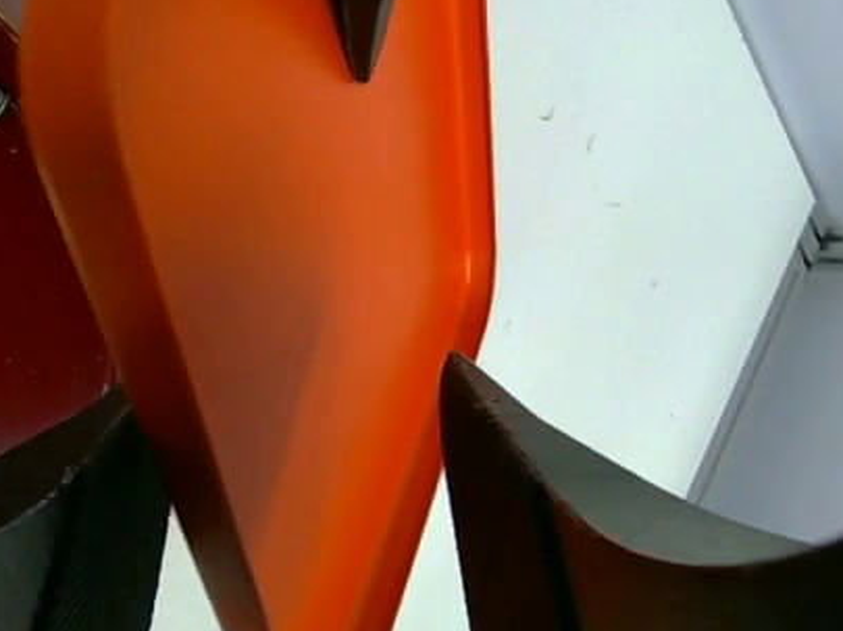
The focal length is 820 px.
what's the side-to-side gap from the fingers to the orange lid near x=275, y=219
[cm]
0.5 cm to the left
